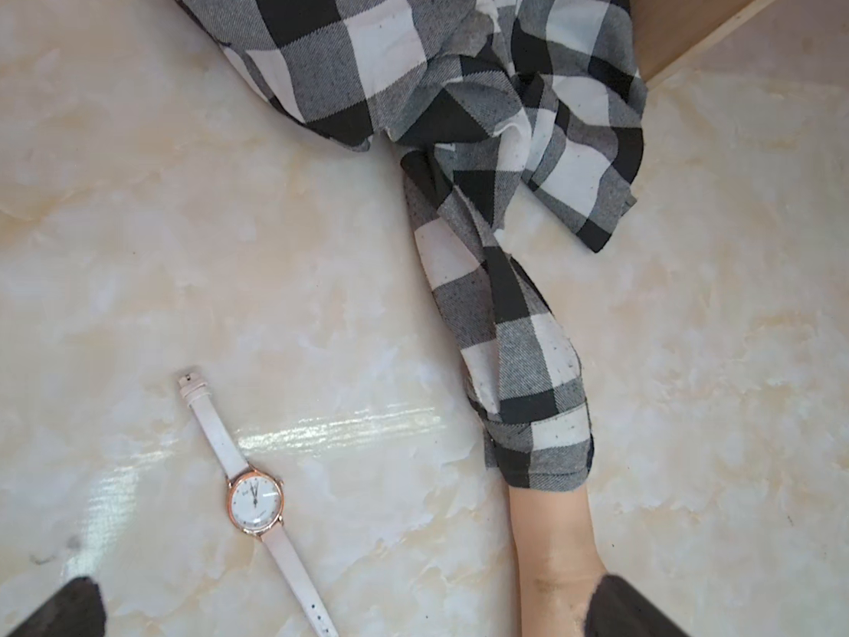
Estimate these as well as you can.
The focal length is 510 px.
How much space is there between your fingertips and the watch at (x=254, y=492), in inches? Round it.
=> 8 in.
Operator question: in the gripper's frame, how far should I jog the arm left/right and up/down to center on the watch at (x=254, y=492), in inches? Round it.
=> Left 2 in, down 5 in.
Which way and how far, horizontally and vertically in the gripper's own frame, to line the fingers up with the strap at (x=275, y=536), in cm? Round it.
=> Left 4 cm, down 14 cm.
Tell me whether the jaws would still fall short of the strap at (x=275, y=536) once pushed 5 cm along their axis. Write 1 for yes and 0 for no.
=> 1
